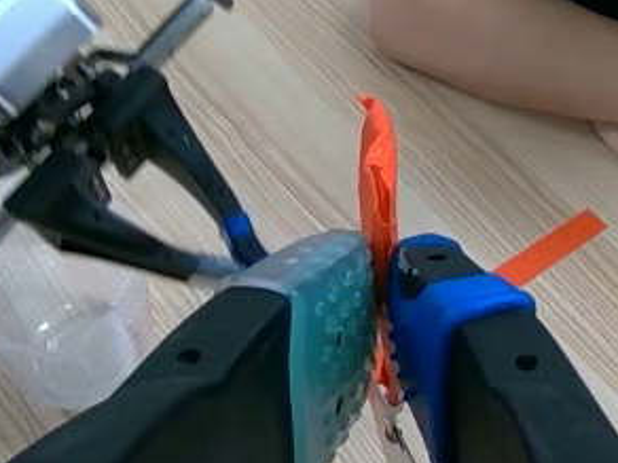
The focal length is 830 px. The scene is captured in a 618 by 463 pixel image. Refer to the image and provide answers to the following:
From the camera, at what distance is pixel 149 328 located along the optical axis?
49.2cm

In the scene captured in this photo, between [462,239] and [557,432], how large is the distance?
470 millimetres

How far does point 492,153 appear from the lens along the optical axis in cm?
58.3

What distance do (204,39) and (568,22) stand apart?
0.903ft

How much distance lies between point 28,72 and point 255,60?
397 mm

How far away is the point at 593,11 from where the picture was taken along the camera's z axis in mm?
564

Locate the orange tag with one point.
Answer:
[377,199]

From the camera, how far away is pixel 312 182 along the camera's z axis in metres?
0.569

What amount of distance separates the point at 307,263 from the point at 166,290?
0.418m

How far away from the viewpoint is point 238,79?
2.065ft

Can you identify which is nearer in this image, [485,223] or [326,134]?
[485,223]

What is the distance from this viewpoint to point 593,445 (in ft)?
0.239

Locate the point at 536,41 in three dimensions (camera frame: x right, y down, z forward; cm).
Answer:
(15.4, -13.0, 54.8)

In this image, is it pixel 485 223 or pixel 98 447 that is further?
pixel 485 223

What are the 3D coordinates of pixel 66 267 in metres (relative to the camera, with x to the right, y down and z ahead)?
(-0.143, 0.022, 0.532)

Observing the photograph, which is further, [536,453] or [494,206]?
[494,206]

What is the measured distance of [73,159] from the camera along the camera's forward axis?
30.9 cm

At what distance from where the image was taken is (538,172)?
572mm
